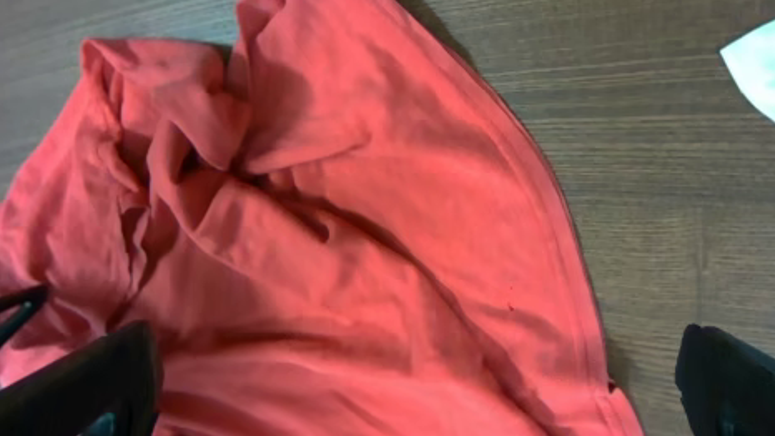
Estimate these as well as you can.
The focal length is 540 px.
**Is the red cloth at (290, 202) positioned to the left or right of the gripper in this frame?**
left

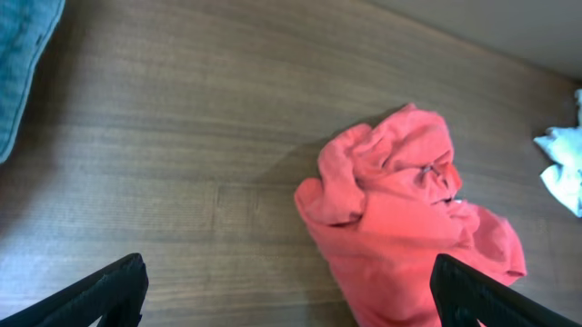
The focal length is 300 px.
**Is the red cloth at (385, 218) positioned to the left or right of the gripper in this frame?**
right

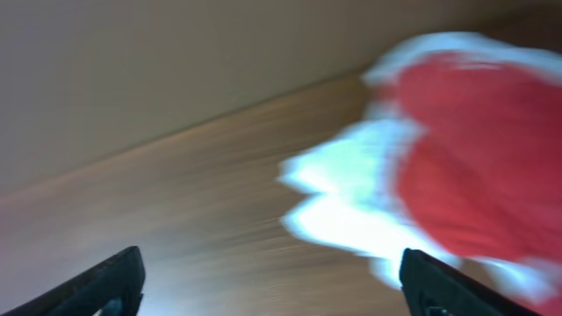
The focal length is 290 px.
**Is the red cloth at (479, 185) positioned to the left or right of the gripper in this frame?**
right

